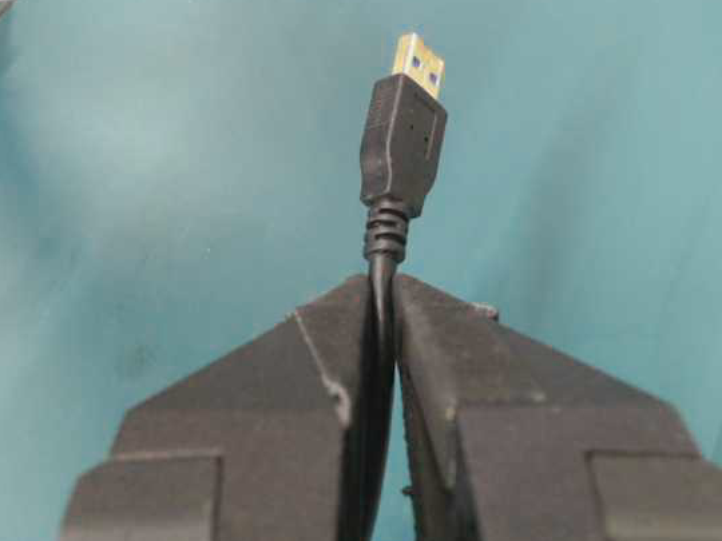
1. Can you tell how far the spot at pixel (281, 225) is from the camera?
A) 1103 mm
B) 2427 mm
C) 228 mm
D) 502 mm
C)
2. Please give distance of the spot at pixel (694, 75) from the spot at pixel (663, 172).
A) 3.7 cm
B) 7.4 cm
A)
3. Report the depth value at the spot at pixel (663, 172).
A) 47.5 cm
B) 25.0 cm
B)
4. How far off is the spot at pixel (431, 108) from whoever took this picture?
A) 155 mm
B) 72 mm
A)
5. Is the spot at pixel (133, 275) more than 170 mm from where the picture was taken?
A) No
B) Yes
B)
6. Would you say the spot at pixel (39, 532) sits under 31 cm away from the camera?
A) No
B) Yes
B)
